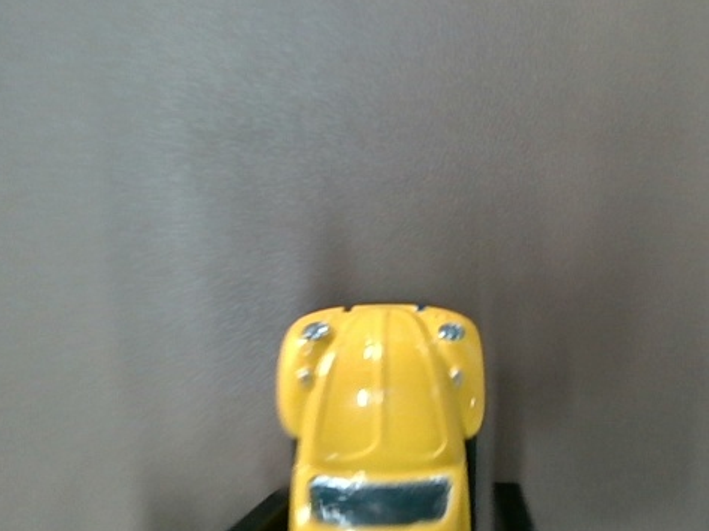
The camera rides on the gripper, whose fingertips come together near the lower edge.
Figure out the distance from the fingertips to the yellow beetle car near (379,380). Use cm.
6.2 centimeters
